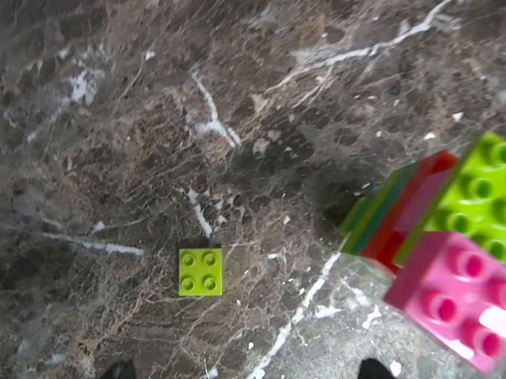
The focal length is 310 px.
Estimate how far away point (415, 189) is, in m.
0.156
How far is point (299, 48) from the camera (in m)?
0.268
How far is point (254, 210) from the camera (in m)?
0.252
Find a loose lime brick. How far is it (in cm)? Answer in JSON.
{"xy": [200, 271], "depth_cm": 22.8}
